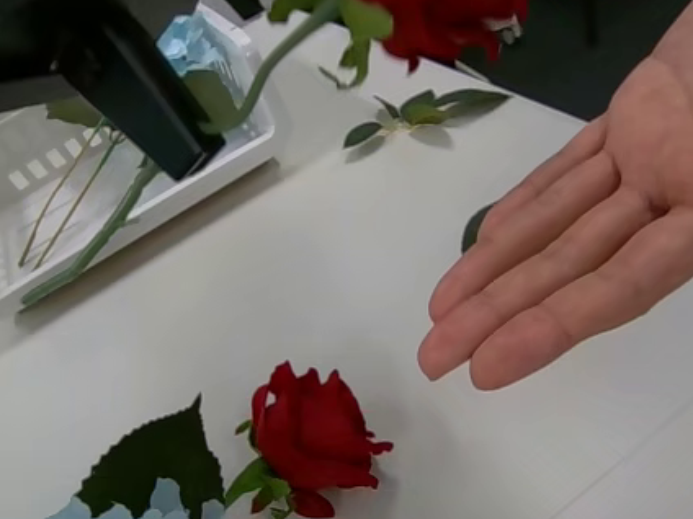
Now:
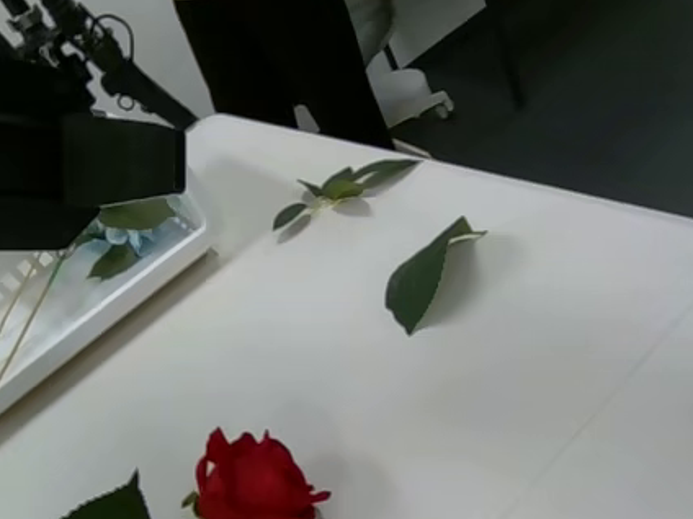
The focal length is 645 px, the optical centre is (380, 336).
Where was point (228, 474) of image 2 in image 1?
[295, 412]
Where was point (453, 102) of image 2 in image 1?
[522, 27]
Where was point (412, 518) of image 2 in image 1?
[475, 482]
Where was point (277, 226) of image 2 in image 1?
[348, 143]
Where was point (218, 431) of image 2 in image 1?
[286, 364]
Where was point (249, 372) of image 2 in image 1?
[307, 298]
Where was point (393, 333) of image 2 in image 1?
hidden
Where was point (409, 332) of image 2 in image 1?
hidden
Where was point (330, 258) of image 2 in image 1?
[404, 188]
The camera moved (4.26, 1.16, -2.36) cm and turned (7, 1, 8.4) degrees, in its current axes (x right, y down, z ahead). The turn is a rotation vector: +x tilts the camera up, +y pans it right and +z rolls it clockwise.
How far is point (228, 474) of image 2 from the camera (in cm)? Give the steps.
In image 1: (295, 412)
Lens distortion: small
Corrected for the turn = (295, 412) rotated by (-7, -1, -8.4) degrees = (300, 506)
Shift in x = 300 - 228 = 72 px
Pixels from centre = 300 - 380 = -80 px
Depth = (focal length * move right - pixels from centre * move ahead) / shift = (645 * 4.26 - (-80) * (-2.36)) / 72 = (2747.7 - 188.8) / 72 = 2558.9 / 72 = 35.5 cm
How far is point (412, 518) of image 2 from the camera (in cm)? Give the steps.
In image 1: (475, 482)
Lens distortion: small
Corrected for the turn = (475, 482) rotated by (-7, -1, -8.4) degrees = (493, 551)
Shift in x = 493 - 412 = 81 px
Pixels from centre = 493 - 380 = 113 px
Depth = (focal length * move right - pixels from centre * move ahead) / shift = (645 * 4.26 - 113 * (-2.36)) / 81 = (2747.7 - (-266.68)) / 81 = 3014.38 / 81 = 37.2 cm
